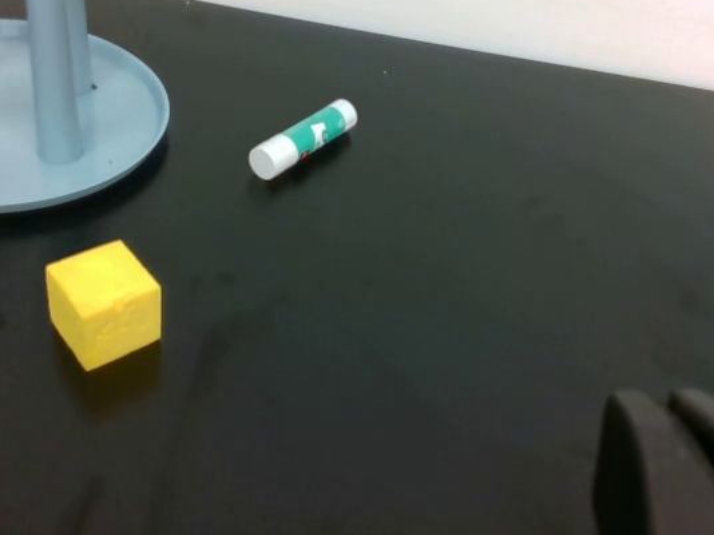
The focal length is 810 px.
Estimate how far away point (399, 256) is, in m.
0.429
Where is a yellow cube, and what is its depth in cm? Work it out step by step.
Pixel: (104, 302)
Opposite edges: (83, 252), (128, 355)
Span in pixels = sqrt((128 - 83)^2 + (355 - 252)^2) = 112 px
Actual span: about 4.8 cm
Distance = focal length * actual span / span in pixels = 810 * 4.8 / 112 = 34.7 cm
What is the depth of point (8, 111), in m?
0.470
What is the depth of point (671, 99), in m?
0.619
